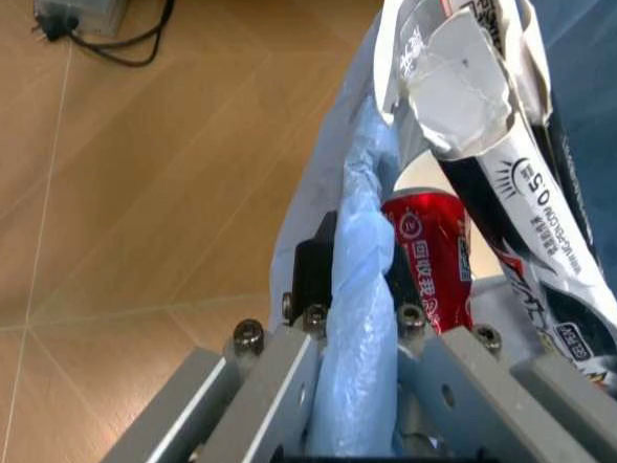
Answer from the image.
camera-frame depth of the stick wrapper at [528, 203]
81 mm
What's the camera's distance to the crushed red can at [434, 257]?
136 mm
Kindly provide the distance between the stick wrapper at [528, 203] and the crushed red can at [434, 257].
56 mm
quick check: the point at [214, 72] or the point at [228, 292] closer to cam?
the point at [228, 292]
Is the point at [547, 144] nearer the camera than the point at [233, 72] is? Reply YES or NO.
YES
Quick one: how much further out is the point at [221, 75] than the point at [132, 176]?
93 mm
